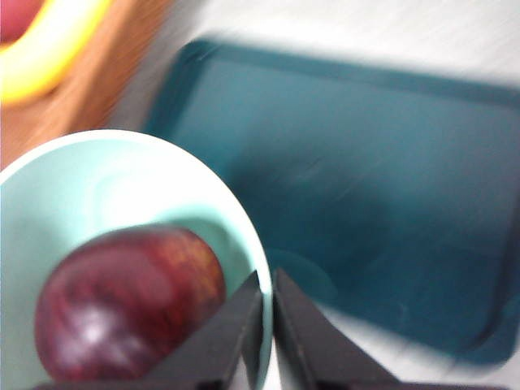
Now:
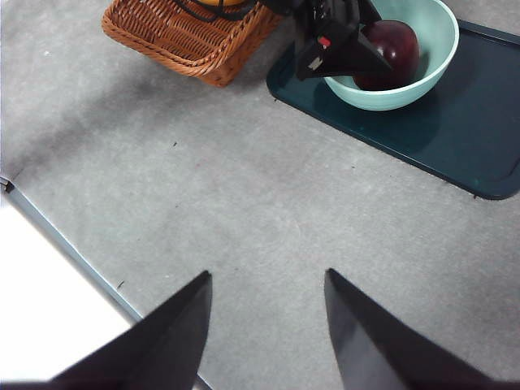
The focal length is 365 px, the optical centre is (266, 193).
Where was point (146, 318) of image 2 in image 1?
on the gripper
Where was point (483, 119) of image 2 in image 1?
[430, 229]
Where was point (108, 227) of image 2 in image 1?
out of view
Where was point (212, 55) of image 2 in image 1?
out of view
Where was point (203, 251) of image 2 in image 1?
out of view
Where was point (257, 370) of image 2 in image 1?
out of view
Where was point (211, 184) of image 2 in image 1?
out of view
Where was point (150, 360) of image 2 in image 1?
on the gripper
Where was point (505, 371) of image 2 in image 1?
out of view
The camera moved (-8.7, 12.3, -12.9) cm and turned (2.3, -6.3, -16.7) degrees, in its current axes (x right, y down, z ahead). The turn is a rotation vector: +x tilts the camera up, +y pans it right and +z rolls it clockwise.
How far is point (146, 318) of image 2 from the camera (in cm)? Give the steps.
Same point in image 1: it moves with the camera, so can't triangulate
Depth by eye ≈ 8.9 cm
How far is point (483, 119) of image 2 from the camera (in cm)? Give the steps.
Same point in image 1: (430, 229)
Lens distortion: small
Without the rotation = (430, 229) rotated by (-2.3, 6.3, 16.7) degrees = (461, 301)
Disparity in y = 301 - 119 = 182 px
Pixels from centre = 301 - 193 = 108 px
Depth = (focal length * move down - pixels from centre * move ahead) / disparity = (365 * 12.3 - 108 * (-12.9)) / 182 = (4489.5 - (-1393.2)) / 182 = 5882.7 / 182 = 32.3 cm
